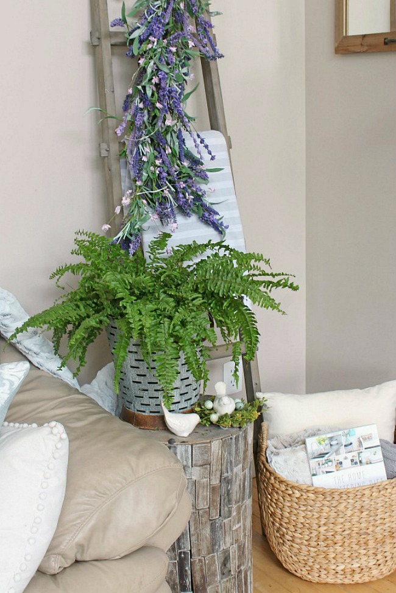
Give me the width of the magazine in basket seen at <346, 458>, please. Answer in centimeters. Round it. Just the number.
22
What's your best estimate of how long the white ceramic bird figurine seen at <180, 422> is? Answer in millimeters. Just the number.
89
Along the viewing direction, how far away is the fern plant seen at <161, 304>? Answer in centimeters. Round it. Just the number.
252
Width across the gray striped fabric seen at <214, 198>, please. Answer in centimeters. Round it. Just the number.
37
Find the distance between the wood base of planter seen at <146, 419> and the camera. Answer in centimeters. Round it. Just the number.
272
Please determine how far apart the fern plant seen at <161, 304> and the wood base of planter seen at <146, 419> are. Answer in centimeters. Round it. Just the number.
38
